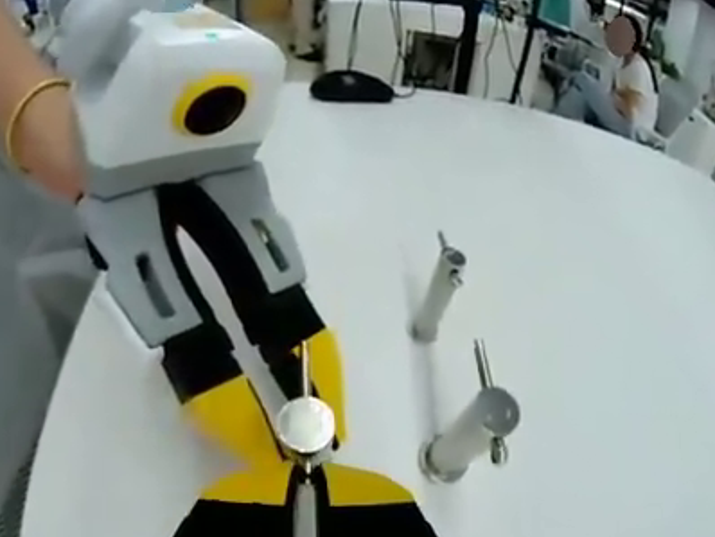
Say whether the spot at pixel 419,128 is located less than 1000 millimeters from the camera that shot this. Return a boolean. True
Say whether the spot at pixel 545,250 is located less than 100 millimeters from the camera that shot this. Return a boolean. False
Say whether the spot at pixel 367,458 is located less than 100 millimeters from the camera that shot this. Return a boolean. False
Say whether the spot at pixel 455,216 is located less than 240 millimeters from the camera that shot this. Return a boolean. False
